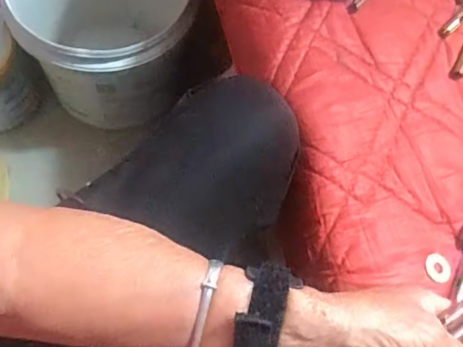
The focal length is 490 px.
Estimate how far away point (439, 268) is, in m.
0.377
